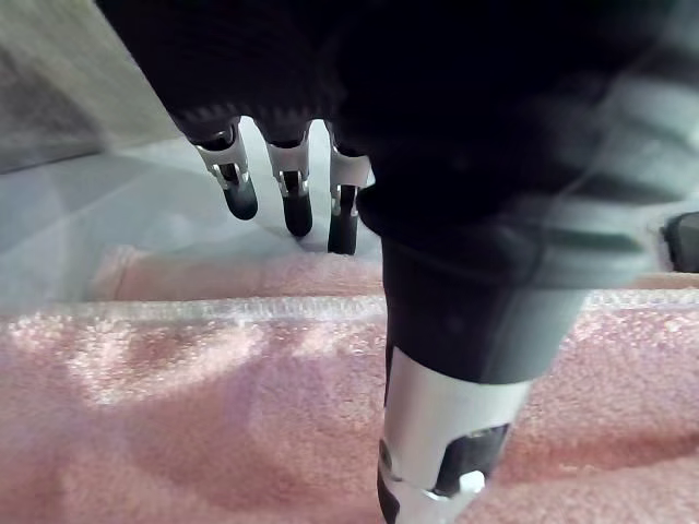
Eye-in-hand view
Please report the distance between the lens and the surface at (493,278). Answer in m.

0.054 m

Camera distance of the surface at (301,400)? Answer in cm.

12.9 cm

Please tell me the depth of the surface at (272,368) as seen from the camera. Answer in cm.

13.6 cm

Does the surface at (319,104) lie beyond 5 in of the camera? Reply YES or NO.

NO

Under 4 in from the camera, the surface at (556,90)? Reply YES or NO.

YES

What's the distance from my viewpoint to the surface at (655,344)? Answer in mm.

122 mm

